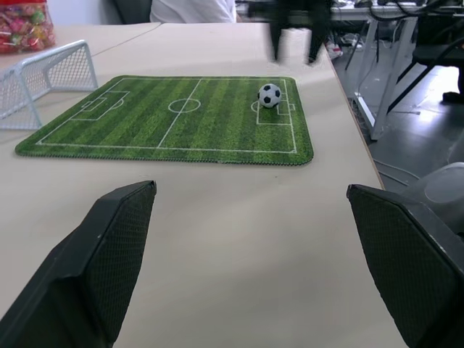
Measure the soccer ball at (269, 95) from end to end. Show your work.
Actual size ≈ 2.4 cm
Opposite edges: (269, 83), (269, 108)
Size in the image = 108 - 83 = 25 px
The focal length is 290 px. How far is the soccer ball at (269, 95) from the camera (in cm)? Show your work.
Depth = focal length · actual size / size in the image = 290 · 2.4 / 25 = 27.8 cm
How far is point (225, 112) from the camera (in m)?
0.262
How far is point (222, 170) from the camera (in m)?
0.191
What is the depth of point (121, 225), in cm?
7.2
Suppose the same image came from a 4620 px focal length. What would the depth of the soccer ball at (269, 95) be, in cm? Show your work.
Depth = focal length · actual size / size in the image = 4620 · 2.4 / 25 = 443.5 cm
